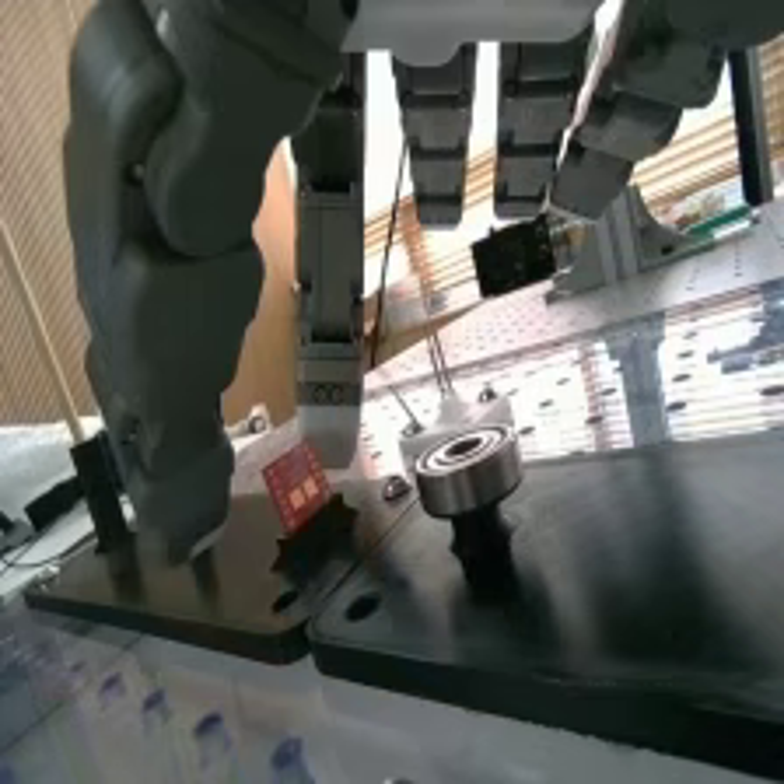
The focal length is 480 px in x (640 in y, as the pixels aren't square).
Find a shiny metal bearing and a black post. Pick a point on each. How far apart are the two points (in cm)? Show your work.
Shiny metal bearing: at (470, 470), depth ≈ 9.9 cm
Black post: at (743, 68), depth ≈ 150.6 cm
Offset in the image plane ≈ 133.4 cm
Depth offset = 150.6 − 9.9 = 140.7 cm
Distance = √(offset in the image plane² + depth offset²) = √(133.4² + 140.7²) = 193.9 cm
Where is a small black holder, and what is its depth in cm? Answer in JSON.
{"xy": [299, 554], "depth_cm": 13.7}
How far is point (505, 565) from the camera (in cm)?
9.7
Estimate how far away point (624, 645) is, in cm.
6.8
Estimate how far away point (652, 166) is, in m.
2.35
